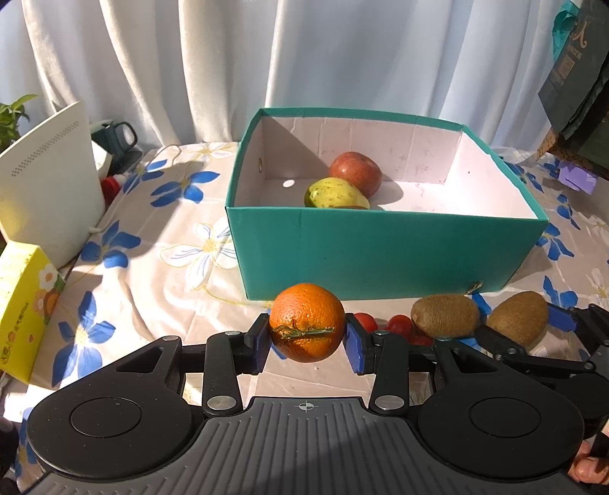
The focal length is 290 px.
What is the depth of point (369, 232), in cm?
19.4
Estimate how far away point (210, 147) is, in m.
0.47
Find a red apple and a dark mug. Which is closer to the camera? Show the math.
Red apple: at (354, 167), depth ≈ 32.0 cm
Dark mug: at (106, 133), depth ≈ 38.1 cm
Comparison: 32.0 < 38.1
Closer to the camera: red apple
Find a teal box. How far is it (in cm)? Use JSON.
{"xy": [451, 221], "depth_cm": 18.6}
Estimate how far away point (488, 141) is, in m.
0.50
